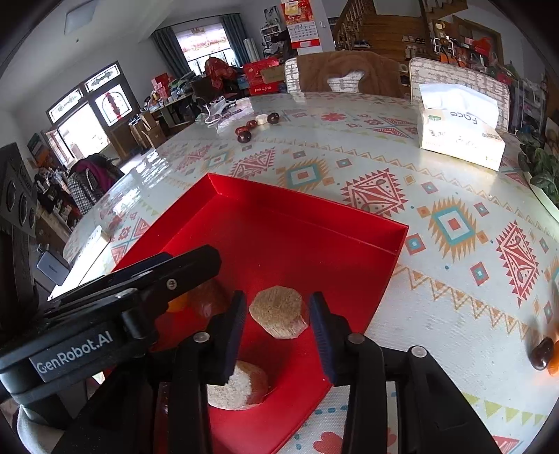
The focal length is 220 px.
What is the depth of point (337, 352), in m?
0.071
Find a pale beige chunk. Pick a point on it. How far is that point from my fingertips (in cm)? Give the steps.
Where the fingertips would meet: at (277, 300), depth ~ 12.9 cm
Pale beige chunk: at (278, 308), depth ~ 12.9 cm
Ahead = object depth - fingertip depth = 12.9 - 12.9 = 0.0 cm
Right of the fingertips ~ 0.0 cm
Down from the fingertips ~ 0.5 cm
Total distance = sqrt(ahead**2 + right**2 + down**2) = sqrt(0.0**2 + 0.0**2 + 0.5**2) = 0.5 cm
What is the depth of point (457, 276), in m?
0.126
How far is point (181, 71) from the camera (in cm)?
363.1
